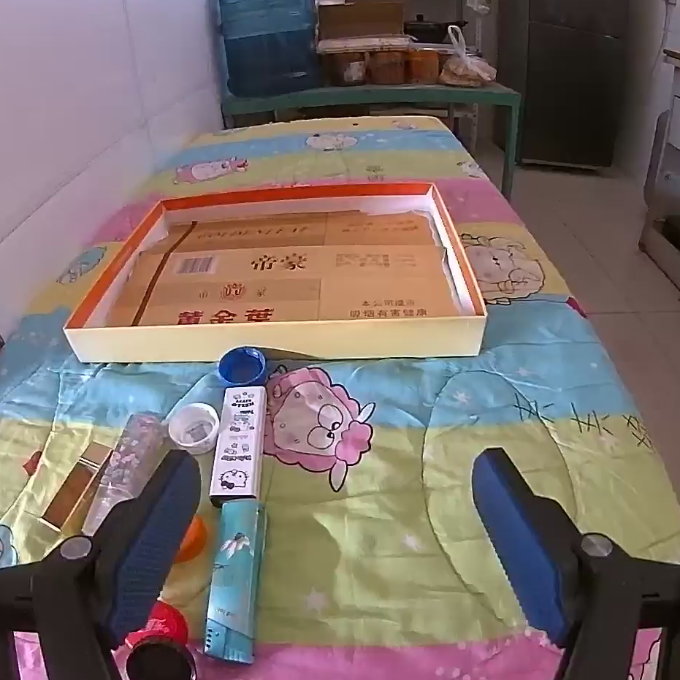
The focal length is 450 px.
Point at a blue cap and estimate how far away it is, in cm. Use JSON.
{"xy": [244, 367], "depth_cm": 28.8}
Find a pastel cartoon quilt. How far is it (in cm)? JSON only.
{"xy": [399, 657], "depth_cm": 15.4}
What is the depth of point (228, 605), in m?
0.166
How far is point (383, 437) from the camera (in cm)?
24.7
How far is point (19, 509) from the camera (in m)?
0.208
